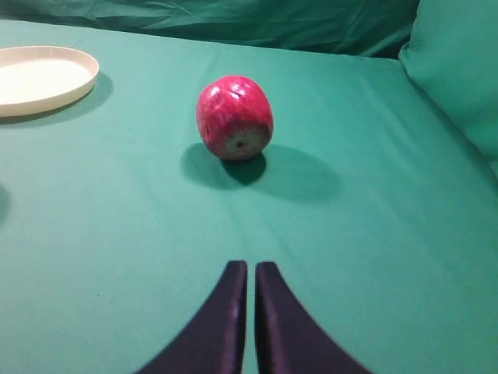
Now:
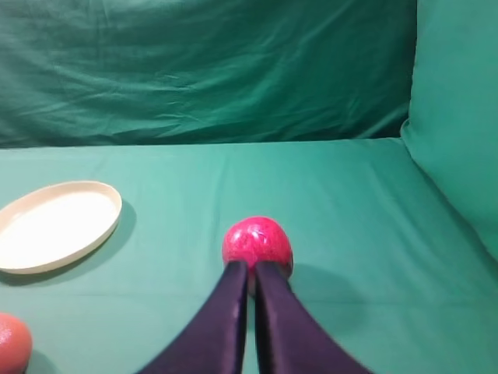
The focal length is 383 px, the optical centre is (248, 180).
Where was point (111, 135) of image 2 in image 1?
[94, 19]
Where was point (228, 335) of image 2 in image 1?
on the gripper
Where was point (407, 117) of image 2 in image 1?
[408, 40]
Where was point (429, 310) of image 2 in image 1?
[409, 190]
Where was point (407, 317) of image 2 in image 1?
[387, 193]
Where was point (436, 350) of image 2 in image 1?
[413, 220]
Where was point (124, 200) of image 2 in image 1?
[102, 72]
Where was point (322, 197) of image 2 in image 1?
[313, 95]
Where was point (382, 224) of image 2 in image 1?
[371, 122]
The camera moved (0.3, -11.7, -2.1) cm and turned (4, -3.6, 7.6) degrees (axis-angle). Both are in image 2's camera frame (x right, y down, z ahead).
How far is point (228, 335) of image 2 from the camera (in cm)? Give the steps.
Same point in image 1: it moves with the camera, so can't triangulate
Depth ≈ 7.8 cm
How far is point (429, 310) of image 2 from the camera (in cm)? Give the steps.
Same point in image 1: (409, 190)
Lens distortion: small
With the camera's turn undone = (409, 190) rotated by (-4, 3.6, -7.6) degrees = (440, 194)
Disparity in y = 194 - 310 = -116 px
Pixels from centre = 194 - 180 = 14 px
Depth = (focal length × move down - pixels from centre × move ahead) / disparity = (383 × (-11.7) - 14 × (-2.1)) / (-116) = (-4481.1 - (-29.4)) / (-116) = -4451.7 / (-116) = 38.4 cm
